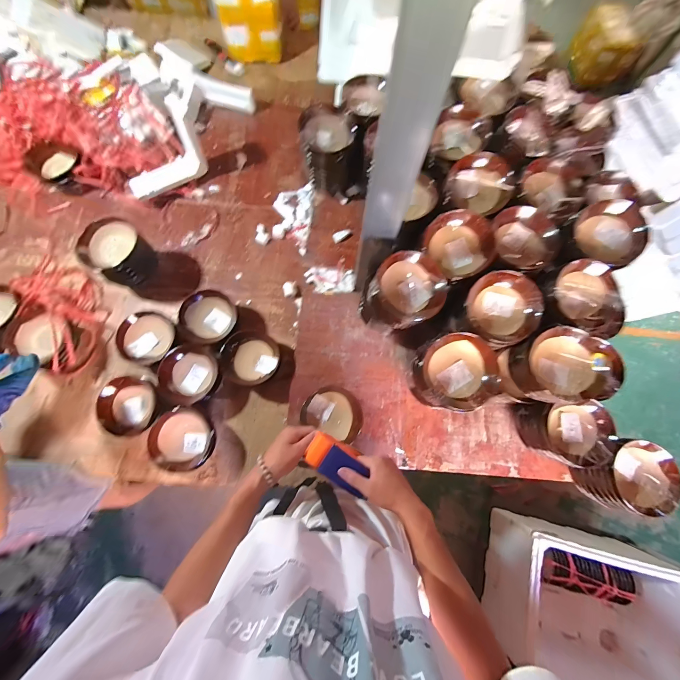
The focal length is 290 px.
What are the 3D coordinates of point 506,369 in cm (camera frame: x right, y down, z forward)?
(41.6, 7.5, 72.2)

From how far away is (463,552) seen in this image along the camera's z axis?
137.5 cm

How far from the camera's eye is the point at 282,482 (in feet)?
2.692

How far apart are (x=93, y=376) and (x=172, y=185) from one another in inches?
27.21

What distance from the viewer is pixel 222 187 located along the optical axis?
1042mm

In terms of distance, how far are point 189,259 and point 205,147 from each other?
46.1 cm

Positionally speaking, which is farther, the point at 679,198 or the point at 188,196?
the point at 679,198

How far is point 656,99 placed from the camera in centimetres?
137.1

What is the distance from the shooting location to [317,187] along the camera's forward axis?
1023 millimetres

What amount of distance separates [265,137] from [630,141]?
6.086ft

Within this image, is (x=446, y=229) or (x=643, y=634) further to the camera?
(x=643, y=634)

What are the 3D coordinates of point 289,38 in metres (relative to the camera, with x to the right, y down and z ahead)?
(-0.205, -1.222, 1.171)

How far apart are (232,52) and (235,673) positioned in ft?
5.690

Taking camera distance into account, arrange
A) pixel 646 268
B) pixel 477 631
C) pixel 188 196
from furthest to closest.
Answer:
1. pixel 646 268
2. pixel 188 196
3. pixel 477 631

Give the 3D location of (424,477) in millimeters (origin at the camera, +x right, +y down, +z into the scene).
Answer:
(409, 669, 1407)

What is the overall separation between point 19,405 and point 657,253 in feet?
9.074

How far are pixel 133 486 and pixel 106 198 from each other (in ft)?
3.428

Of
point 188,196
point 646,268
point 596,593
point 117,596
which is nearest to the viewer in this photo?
point 117,596

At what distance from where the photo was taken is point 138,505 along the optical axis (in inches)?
55.91

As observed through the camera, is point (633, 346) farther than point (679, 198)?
Yes

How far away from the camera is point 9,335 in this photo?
0.778 metres

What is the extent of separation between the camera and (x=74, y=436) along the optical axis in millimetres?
843

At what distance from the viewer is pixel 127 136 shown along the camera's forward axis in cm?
101.5
